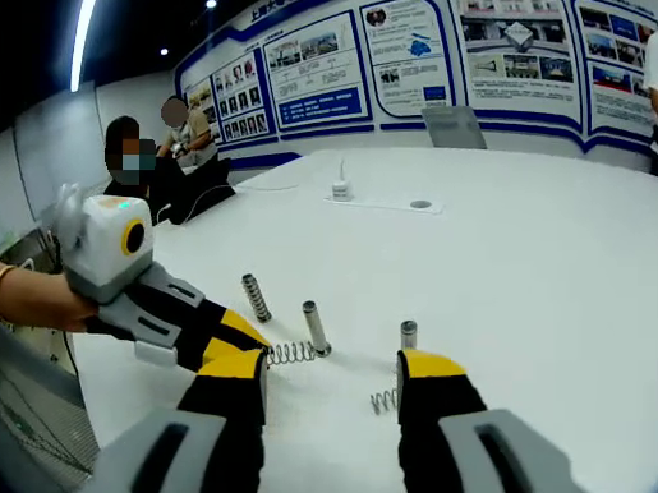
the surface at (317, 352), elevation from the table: 0.0 centimetres
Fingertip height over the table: 8.7 centimetres
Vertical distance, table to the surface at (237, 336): 5.2 centimetres
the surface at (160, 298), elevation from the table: 9.0 centimetres
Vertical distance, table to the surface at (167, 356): 7.9 centimetres
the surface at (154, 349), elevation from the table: 8.6 centimetres
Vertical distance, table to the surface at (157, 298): 9.1 centimetres
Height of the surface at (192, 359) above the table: 6.7 centimetres
